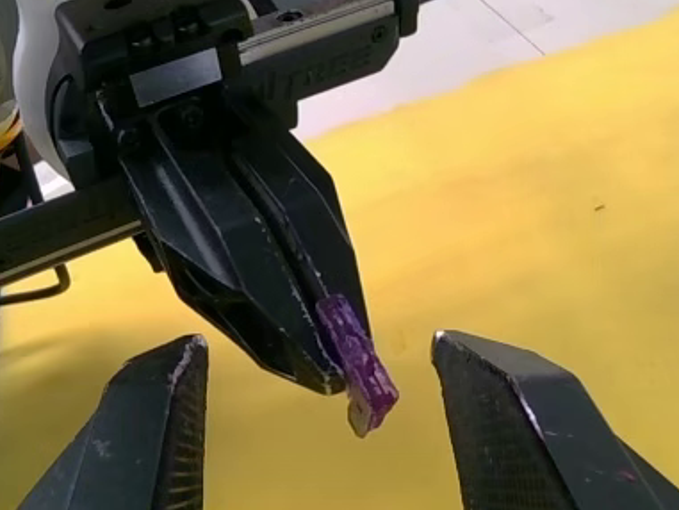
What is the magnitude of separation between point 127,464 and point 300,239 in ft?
0.18

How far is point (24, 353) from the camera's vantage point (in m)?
0.39

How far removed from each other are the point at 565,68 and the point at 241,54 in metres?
0.37

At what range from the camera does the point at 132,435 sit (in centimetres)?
6.8

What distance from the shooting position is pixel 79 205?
0.15 metres

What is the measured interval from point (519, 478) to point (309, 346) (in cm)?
3.5

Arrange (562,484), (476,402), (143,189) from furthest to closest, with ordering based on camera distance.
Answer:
(143,189) > (476,402) > (562,484)

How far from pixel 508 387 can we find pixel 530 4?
541 mm

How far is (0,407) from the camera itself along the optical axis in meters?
0.37

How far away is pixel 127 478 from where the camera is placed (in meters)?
0.06

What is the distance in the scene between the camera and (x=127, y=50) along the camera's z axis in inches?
5.08

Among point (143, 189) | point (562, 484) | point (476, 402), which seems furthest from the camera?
point (143, 189)

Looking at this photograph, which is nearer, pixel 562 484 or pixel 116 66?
pixel 562 484

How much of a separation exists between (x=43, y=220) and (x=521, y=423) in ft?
0.38

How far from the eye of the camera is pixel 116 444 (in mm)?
67

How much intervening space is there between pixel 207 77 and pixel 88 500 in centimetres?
9.8

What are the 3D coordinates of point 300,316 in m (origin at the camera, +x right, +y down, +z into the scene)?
(-0.006, 0.009, 0.102)

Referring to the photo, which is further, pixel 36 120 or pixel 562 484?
pixel 36 120

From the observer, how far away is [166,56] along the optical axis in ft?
0.43

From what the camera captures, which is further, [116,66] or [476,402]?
[116,66]

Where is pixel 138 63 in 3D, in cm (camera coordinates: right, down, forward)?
(-3.8, -3.6, 13.0)

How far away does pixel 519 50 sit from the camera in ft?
1.70

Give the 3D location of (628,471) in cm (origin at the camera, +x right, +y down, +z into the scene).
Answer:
(2.7, 2.0, 6.7)
